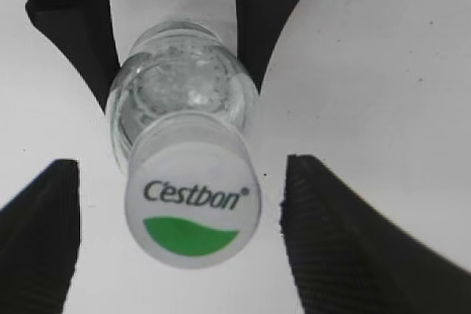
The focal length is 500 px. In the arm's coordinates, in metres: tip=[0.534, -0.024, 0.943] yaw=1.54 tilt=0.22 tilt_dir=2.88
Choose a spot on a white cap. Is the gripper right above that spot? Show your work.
White cap: pixel (190, 206)
Spot straight below the gripper: (185, 195)
Offset right in the picture: about 0.001 m
Offset up in the picture: about 0.001 m
Picture right, in the arm's axes = (cos(yaw), sin(yaw)) = (cos(1.54), sin(1.54)) = (0.031, 1.000)
Picture up, in the arm's axes = (-sin(yaw), cos(yaw)) = (-1.000, 0.031)
Move = offset right * picture right + offset up * picture up = 0.001 * (0.031, 1.000) + 0.001 * (-1.000, 0.031) = (-0.001, 0.001) m
New position = tip + move = (0.534, -0.024) + (-0.001, 0.001) = (0.533, -0.023) m
Length of the move = sqrt((-0.001)^2 + 0.001^2) = 0.001 m
Lined up (within 0.02 m)? 0.001 < 0.02, so yes
